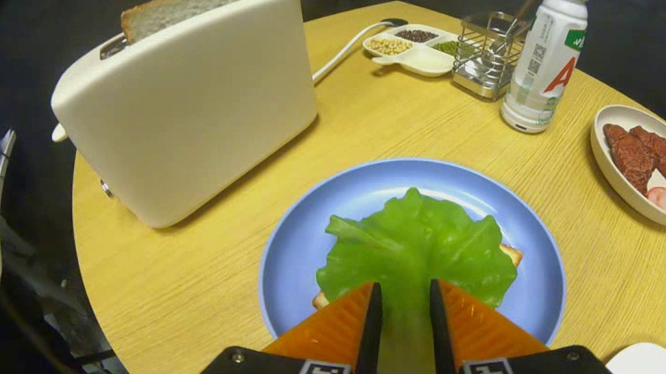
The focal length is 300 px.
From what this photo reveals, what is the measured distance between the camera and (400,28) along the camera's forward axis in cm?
45.3

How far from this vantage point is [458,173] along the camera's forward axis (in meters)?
0.22

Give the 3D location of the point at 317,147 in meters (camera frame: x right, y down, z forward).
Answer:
(-0.016, -0.045, 0.298)

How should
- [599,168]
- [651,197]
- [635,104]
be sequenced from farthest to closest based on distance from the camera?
1. [635,104]
2. [599,168]
3. [651,197]

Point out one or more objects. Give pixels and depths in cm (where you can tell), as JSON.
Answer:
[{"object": "wire holder", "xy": [488, 53]}, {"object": "blue plate", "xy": [534, 284], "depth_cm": 16.1}, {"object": "divided dish", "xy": [414, 48], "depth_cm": 39.4}, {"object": "white oval tray", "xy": [609, 168], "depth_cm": 19.6}, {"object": "white toaster", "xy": [192, 99], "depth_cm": 18.9}, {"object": "white bottle", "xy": [544, 57], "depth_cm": 19.9}]

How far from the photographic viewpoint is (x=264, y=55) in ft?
0.69

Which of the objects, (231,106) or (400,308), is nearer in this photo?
(400,308)

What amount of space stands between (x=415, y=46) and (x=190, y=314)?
0.48 m

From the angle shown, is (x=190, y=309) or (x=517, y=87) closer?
(x=190, y=309)

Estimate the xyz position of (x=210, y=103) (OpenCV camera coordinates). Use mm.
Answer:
(-95, -67, 203)

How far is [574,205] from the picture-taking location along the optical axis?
207 mm

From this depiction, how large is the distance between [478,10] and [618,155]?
20.12 inches

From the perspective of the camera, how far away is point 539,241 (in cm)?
17.1

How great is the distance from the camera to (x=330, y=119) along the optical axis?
1.062ft

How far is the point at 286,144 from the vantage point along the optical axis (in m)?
0.30

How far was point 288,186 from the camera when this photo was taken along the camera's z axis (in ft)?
0.88

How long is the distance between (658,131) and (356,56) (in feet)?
1.57

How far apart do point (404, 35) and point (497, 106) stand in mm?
240
